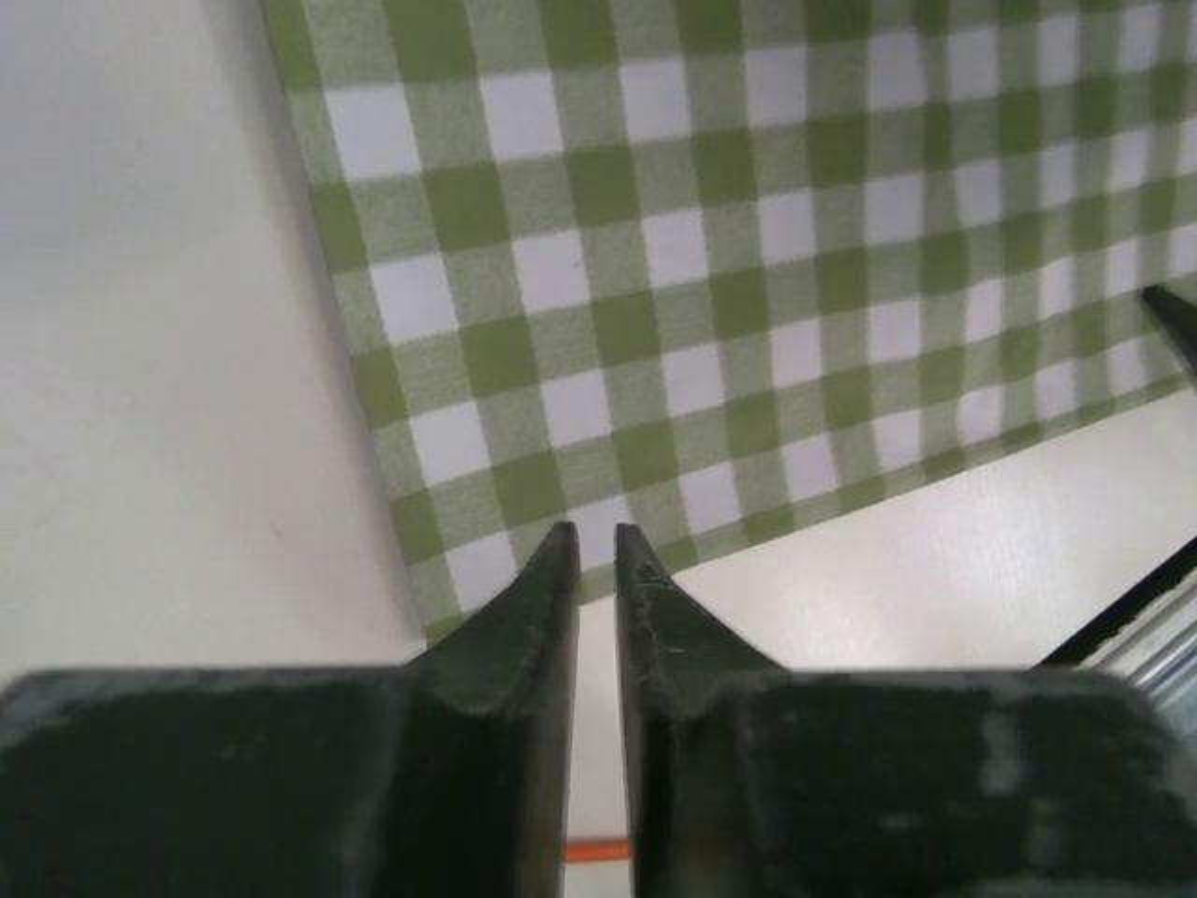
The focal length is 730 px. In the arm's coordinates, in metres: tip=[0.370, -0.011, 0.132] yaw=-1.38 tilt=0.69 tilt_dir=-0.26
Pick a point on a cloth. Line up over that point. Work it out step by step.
Cloth: pixel (713, 272)
Where the gripper would land: (484, 421)
Gap right in the image: about 0.089 m
Gap up in the image: about 0.049 m
Image right, in the arm's axes = (cos(yaw), sin(yaw)) = (cos(-1.38), sin(-1.38)) = (0.190, -0.982)
Image up, in the arm's axes = (-sin(yaw), cos(yaw)) = (0.982, 0.190)
Move = gap right * image right + gap up * image up = 0.089 * (0.190, -0.982) + 0.049 * (0.982, 0.190) = (0.065, -0.078) m
Goal = tip + move = (0.370, -0.011) + (0.065, -0.078) = (0.435, -0.089) m
Length of the move = sqrt(0.065^2 + (-0.078)^2) = 0.102 m
Already lined up (within 0.02 m)? 0.102 >= 0.02, so no
